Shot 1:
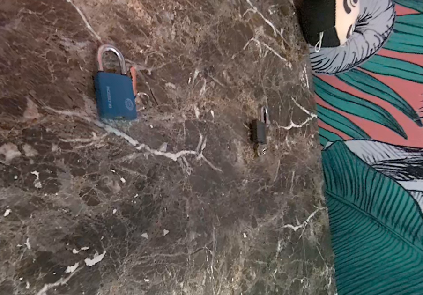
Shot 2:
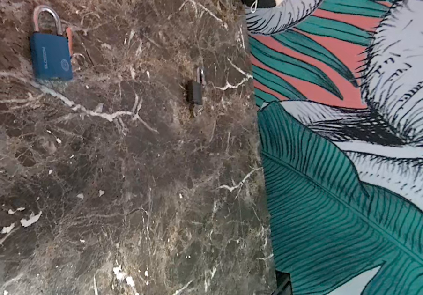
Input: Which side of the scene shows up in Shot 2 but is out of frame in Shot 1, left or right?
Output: Right.
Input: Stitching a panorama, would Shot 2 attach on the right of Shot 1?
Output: Yes.
